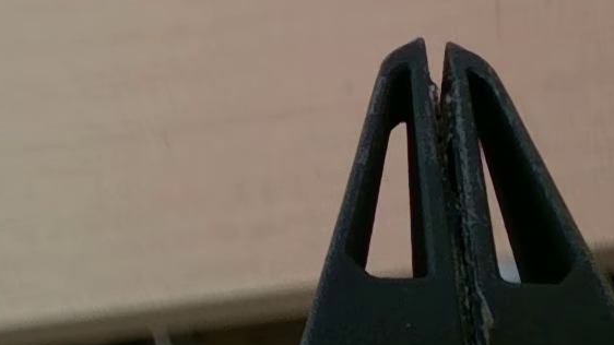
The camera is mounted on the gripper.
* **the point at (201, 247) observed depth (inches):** 10.4
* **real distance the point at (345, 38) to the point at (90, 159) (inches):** 4.6
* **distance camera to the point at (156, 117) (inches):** 11.0
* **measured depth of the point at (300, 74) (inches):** 11.7
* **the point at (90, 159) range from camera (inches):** 10.8
